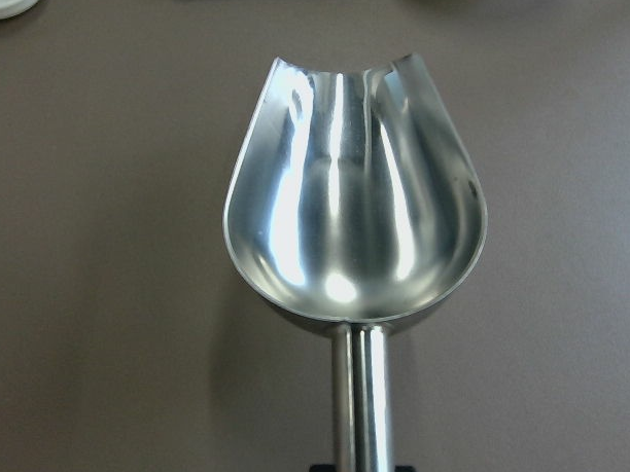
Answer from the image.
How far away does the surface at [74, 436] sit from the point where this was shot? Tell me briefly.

20.9 cm from the camera.

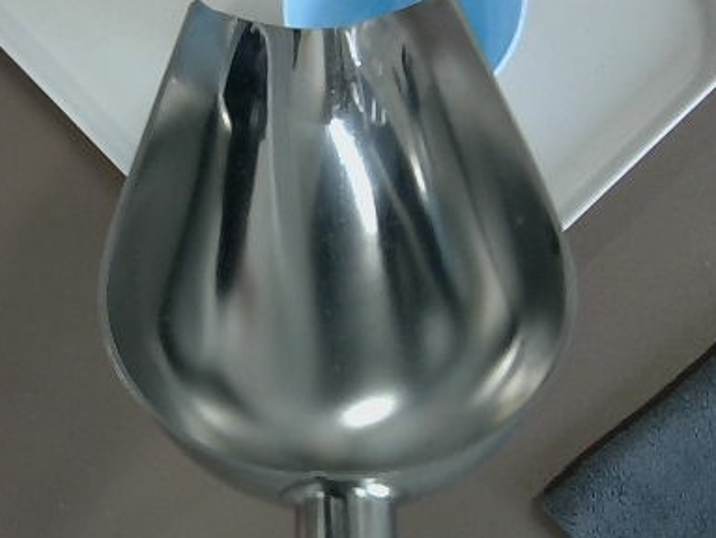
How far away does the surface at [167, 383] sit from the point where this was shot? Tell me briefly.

15.8 cm from the camera.

